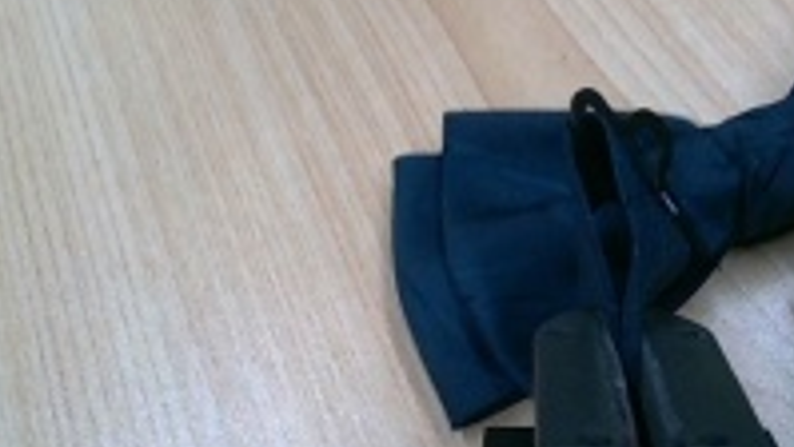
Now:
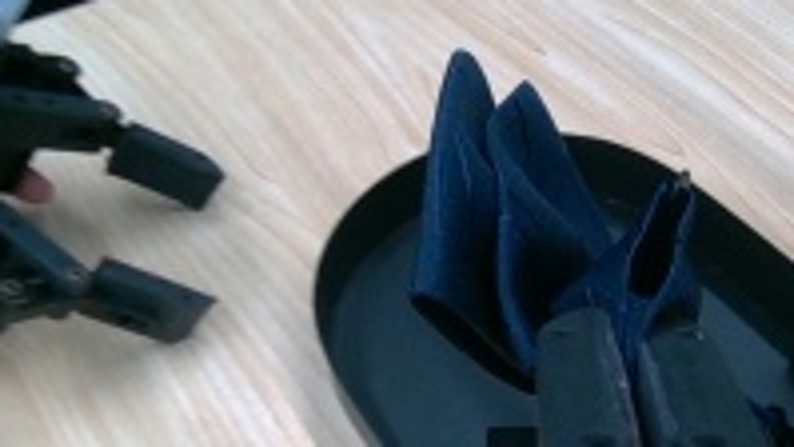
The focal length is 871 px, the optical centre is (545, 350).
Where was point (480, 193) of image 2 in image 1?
moved
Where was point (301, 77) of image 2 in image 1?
out of view
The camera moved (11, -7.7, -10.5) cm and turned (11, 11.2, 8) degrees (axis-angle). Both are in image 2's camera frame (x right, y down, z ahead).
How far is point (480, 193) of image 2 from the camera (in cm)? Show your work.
Same point in image 1: it moved, so can't triangulate
Depth by eye ≈ 14.6 cm
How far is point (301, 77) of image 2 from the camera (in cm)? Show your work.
Same point in image 1: out of view, so can't triangulate
Depth by eye ≈ 41.6 cm
